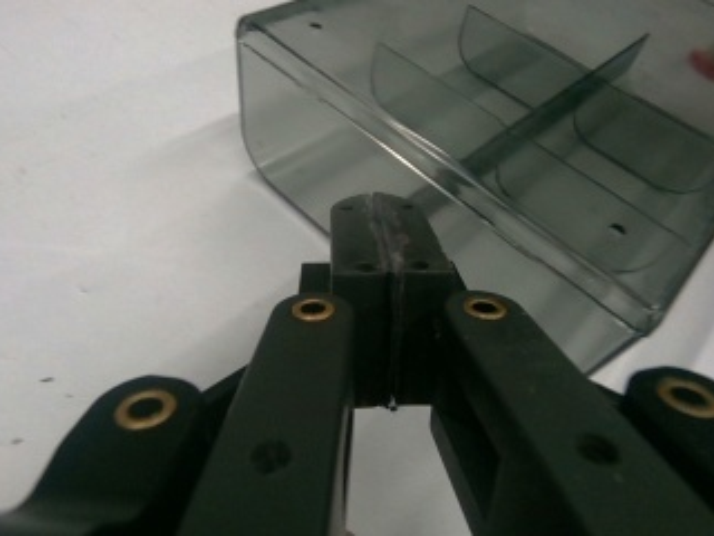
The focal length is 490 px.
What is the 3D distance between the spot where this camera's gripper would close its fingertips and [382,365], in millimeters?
31

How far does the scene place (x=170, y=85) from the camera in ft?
0.608

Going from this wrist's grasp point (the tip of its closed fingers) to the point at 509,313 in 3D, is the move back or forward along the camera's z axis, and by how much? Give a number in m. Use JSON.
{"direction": "back", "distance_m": 0.031}

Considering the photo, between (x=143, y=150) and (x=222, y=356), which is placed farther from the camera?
(x=143, y=150)

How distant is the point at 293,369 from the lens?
0.064 meters

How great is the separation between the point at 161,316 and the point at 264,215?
1.80 inches

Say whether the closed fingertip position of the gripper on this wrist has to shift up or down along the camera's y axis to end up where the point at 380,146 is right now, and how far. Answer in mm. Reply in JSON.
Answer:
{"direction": "up", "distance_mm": 25}

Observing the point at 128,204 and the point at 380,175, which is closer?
the point at 380,175

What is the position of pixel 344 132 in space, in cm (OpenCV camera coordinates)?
(-0.3, -3.4, 12.3)

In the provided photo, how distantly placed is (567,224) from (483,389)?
0.129 m

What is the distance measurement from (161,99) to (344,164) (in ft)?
0.307

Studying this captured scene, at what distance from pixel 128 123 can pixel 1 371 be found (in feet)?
0.311

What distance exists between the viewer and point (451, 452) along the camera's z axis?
79mm

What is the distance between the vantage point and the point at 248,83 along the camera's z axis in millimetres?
139

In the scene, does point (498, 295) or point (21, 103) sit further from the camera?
point (21, 103)

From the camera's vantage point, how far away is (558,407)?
0.057 m

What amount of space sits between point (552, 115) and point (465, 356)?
0.153m

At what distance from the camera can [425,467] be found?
0.117 metres

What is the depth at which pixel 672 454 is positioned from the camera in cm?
5.6

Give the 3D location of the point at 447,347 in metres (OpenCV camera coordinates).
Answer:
(0.014, 0.012, 0.076)

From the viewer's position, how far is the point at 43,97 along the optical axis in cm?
17.0

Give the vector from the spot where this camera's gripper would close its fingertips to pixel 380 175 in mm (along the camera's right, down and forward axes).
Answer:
(4, -19, 15)

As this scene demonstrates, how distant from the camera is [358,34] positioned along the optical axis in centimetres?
16.8

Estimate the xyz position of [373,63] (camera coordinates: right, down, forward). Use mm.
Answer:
(6, -78, 184)

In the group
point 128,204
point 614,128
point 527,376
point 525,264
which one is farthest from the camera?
point 614,128

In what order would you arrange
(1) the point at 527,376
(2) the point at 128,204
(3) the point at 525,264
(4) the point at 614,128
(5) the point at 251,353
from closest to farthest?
(1) the point at 527,376, (3) the point at 525,264, (5) the point at 251,353, (2) the point at 128,204, (4) the point at 614,128
